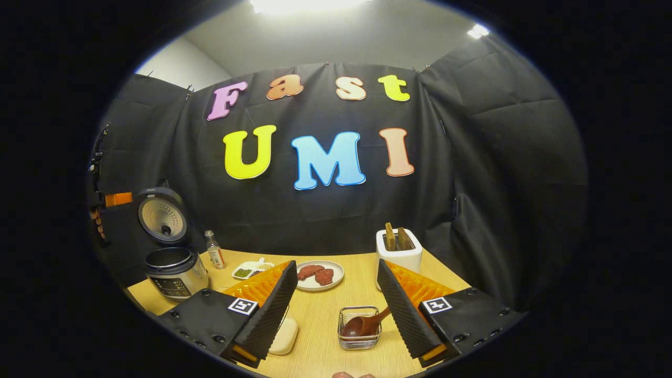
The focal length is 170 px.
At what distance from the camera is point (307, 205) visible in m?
0.79

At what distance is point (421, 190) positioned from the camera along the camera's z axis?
831mm

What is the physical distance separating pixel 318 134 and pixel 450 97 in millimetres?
869

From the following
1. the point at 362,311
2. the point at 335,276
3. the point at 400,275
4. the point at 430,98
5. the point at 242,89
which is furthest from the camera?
the point at 430,98

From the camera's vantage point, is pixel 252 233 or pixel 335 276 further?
pixel 252 233

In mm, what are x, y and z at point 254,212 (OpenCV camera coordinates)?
(-419, 113, 762)

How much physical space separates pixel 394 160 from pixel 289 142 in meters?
0.55

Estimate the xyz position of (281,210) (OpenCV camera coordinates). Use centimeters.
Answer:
(-27.8, 9.5, 77.6)

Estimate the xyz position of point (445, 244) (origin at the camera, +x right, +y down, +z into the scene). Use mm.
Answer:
(590, 325, 748)

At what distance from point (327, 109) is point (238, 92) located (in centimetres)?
61.2

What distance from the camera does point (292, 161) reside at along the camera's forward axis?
0.78 meters

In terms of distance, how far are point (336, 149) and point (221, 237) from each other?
32.86 inches

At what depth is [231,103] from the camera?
0.72 meters

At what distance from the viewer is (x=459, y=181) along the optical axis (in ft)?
2.44

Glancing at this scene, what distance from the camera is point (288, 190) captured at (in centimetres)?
77.8

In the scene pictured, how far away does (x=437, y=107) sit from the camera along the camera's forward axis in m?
0.82

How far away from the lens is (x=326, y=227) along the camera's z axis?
79.5cm

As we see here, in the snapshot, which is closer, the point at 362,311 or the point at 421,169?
the point at 362,311

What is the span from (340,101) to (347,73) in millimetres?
321

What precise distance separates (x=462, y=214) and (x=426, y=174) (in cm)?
31.9

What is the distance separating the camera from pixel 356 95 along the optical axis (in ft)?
2.76

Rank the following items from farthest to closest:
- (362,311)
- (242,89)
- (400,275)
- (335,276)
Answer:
(242,89)
(335,276)
(362,311)
(400,275)

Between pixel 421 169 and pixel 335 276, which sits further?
pixel 421 169
